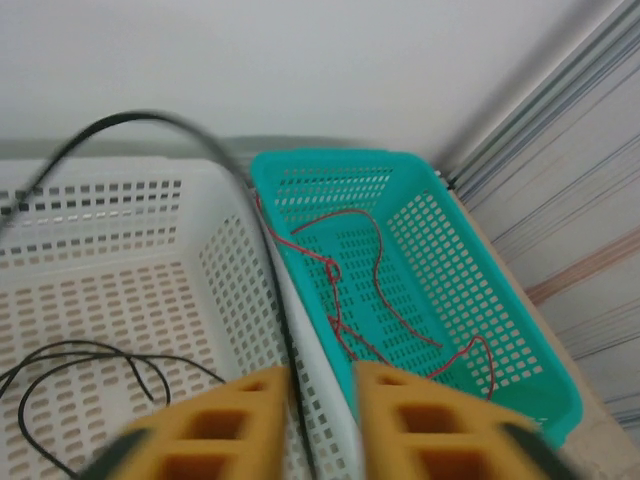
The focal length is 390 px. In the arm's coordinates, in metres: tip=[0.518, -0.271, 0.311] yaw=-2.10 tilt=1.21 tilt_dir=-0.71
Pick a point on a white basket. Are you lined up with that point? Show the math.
White basket: pixel (134, 254)
Where the gripper would land if lowered vertically: below the picture
Gap right in the picture ≈ -0.077 m
Gap up in the picture ≈ 0.195 m
Picture right, in the arm's axes = (cos(yaw), sin(yaw)) = (cos(-2.10), sin(-2.10)) = (-0.505, -0.863)
Picture up, in the arm's axes = (-sin(yaw), cos(yaw)) = (0.863, -0.505)
Move = gap right * picture right + gap up * picture up = -0.077 * (-0.505, -0.863) + 0.195 * (0.863, -0.505) = (0.207, -0.032) m
Goal = tip + move = (0.518, -0.271) + (0.207, -0.032) = (0.725, -0.303) m
Length of the move = sqrt(0.207^2 + (-0.032)^2) = 0.209 m
Lined up (within 0.02 m)? 0.209 >= 0.02, so no
